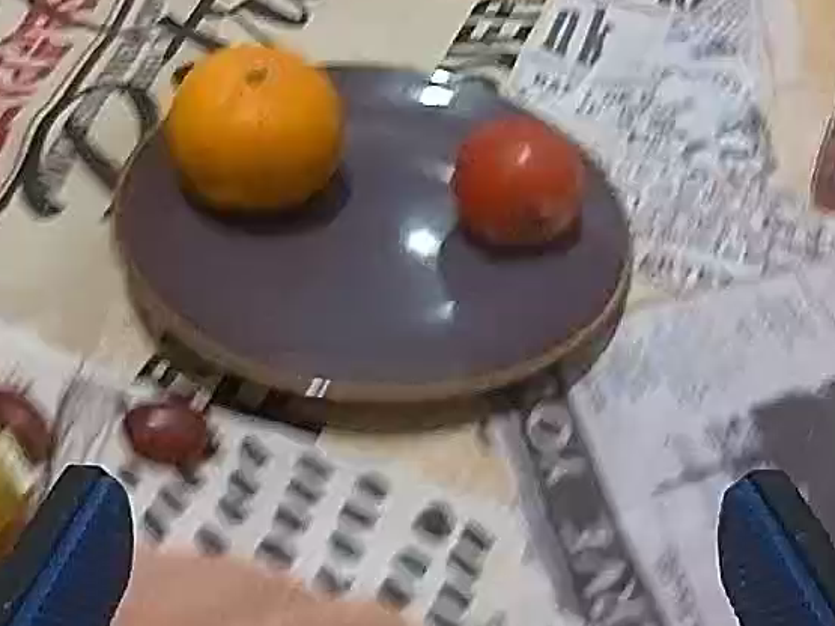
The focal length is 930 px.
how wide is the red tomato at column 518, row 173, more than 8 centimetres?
no

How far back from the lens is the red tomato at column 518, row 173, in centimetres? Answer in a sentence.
The depth is 33.4 centimetres.

